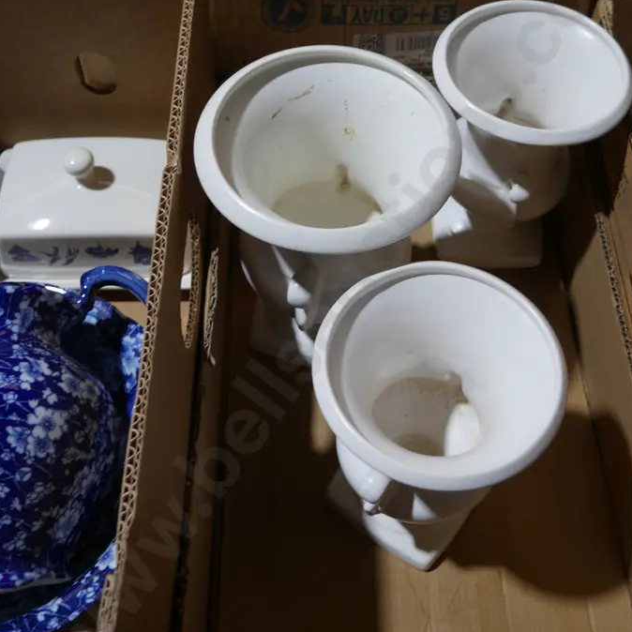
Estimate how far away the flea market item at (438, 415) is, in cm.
47.0
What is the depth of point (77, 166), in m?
0.567
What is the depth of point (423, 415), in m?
0.405
